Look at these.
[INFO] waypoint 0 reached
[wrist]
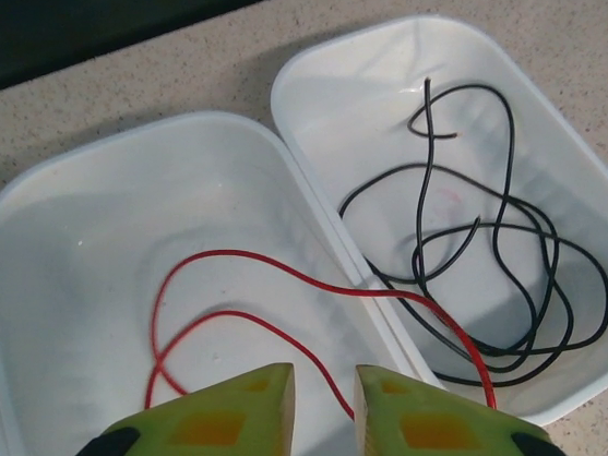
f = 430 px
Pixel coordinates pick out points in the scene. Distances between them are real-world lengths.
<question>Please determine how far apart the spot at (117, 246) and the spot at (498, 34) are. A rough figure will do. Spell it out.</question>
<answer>thirty-six centimetres</answer>
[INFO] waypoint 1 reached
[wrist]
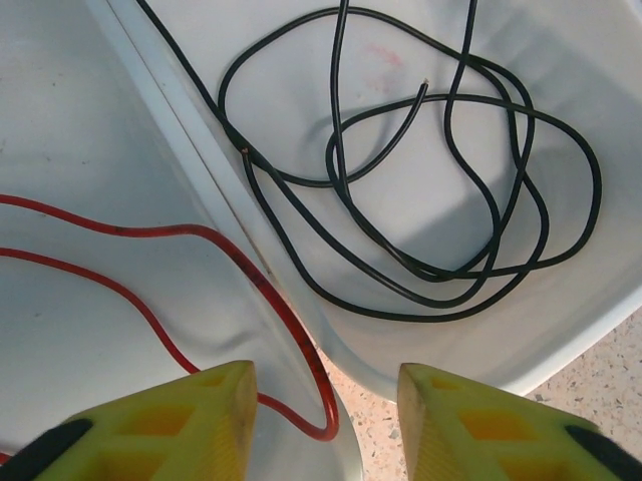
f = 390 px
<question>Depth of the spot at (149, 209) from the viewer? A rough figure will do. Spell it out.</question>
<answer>sixteen centimetres</answer>
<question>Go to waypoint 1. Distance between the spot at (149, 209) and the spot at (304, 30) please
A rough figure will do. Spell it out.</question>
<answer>eleven centimetres</answer>
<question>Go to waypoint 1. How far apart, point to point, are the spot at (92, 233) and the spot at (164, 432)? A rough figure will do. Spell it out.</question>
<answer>twelve centimetres</answer>
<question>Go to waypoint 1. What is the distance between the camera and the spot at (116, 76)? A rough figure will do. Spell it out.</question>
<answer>sixteen centimetres</answer>
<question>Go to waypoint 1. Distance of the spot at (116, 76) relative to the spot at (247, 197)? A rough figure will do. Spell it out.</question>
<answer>ten centimetres</answer>
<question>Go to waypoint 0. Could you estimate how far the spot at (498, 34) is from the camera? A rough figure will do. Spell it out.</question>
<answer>thirty-seven centimetres</answer>
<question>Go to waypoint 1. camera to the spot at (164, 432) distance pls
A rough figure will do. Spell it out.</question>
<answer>seven centimetres</answer>
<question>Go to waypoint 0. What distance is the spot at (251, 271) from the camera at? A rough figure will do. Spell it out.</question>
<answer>twenty-seven centimetres</answer>
